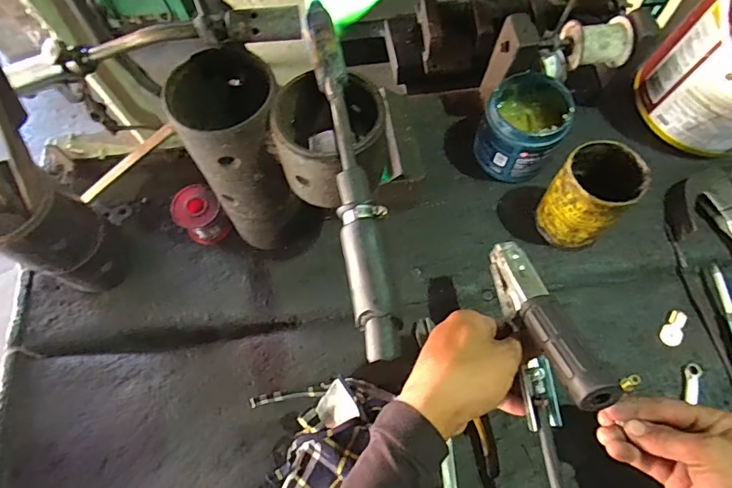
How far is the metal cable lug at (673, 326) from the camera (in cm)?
49.7
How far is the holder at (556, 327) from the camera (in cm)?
37.1
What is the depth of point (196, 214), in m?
0.516
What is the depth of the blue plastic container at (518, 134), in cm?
54.6
